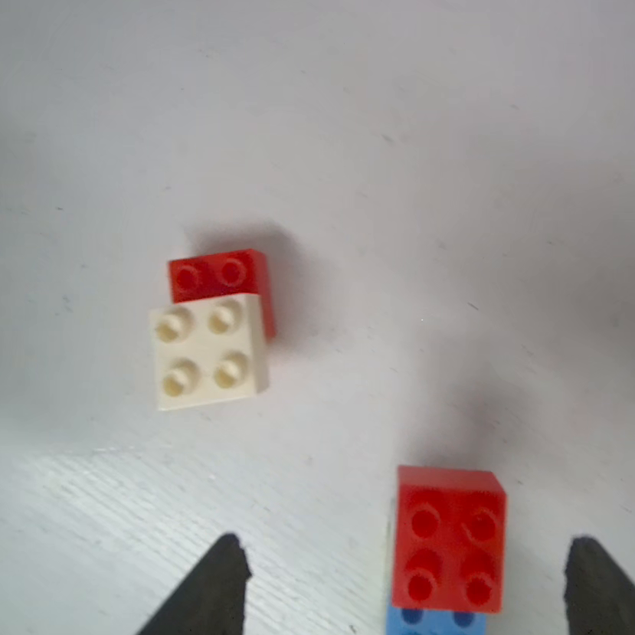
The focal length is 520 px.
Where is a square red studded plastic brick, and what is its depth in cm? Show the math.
Position in the image: (450, 503)
Edges: (395, 536), (503, 542)
Span in pixels = sqrt((503 - 395)^2 + (542 - 536)^2) = 108 px
Real span: about 3.0 cm
Distance from the camera = focal length * real span / span in pixels = 520 * 3.0 / 108 = 14.4 cm
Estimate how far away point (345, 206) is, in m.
0.206
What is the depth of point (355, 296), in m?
0.204
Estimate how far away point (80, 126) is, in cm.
20.1
